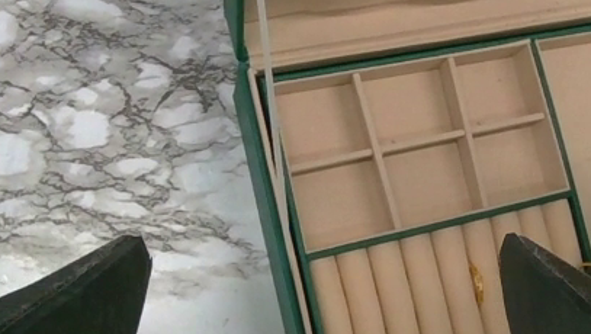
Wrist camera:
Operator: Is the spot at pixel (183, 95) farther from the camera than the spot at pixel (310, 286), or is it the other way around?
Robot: The spot at pixel (183, 95).
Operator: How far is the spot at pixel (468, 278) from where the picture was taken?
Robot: 0.305 metres.
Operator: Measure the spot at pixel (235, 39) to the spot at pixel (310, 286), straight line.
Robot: 0.121 metres.
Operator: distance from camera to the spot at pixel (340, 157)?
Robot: 0.307 metres.
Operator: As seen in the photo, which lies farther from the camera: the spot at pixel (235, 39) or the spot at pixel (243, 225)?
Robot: The spot at pixel (243, 225).
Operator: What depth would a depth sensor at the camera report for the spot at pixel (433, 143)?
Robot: 0.315 metres.
